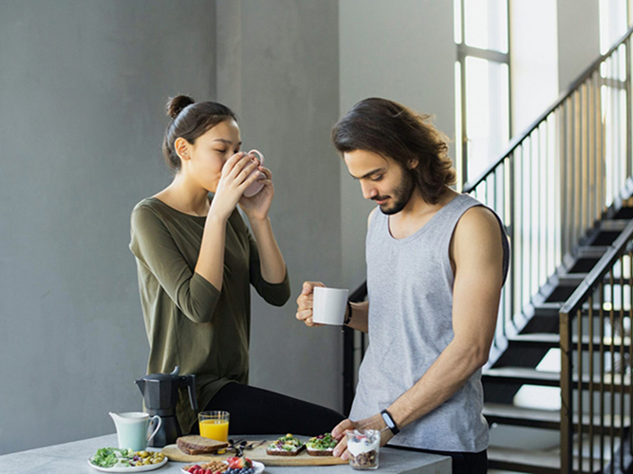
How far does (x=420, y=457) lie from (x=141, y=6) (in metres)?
2.42

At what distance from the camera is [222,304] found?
193cm

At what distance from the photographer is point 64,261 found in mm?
2942

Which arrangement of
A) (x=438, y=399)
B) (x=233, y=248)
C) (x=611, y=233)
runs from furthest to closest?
1. (x=611, y=233)
2. (x=233, y=248)
3. (x=438, y=399)

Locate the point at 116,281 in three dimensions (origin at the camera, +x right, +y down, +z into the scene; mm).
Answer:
(-829, 183, 3099)

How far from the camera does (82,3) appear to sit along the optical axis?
303cm

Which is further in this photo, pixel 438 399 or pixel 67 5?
pixel 67 5

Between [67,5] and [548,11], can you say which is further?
[548,11]

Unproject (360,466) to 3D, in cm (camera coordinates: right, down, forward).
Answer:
(9, 45, 147)

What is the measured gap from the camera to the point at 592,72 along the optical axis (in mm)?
5156

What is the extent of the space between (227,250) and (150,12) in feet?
5.53

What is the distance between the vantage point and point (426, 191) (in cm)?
171

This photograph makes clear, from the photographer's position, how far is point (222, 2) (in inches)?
140

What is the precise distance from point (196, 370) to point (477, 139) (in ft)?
14.5

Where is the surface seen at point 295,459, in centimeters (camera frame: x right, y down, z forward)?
(-4, 46, 154)

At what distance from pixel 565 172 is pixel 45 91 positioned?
11.8ft

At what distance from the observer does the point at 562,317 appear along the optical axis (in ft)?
9.92

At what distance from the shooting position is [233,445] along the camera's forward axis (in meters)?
1.67

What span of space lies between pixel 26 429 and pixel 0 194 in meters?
0.89

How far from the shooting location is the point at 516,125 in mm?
6123

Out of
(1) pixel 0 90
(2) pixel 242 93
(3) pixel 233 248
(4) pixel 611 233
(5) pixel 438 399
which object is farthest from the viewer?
(4) pixel 611 233

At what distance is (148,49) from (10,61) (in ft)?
2.07

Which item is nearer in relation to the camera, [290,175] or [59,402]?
[59,402]
